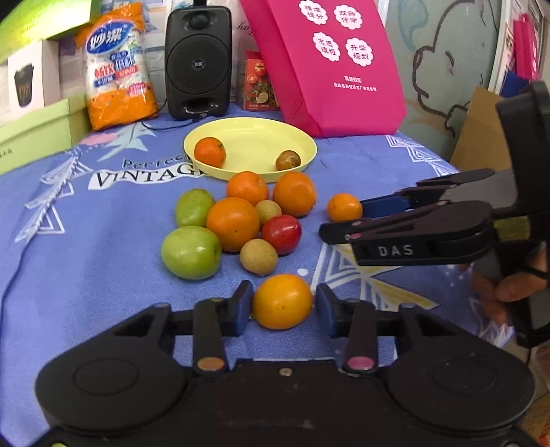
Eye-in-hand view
Looking at this photo, is the point at (388, 171) farther from the camera than the point at (448, 300)? (yes/no)
Answer: yes
Any idea how far the point at (388, 171) is from the point at (442, 341), in inches? Tell me briefly.
Answer: Best guess: 13.5 inches.
Does the point at (216, 259) lie farther from the camera than the point at (321, 93)? (yes/no)
Answer: no
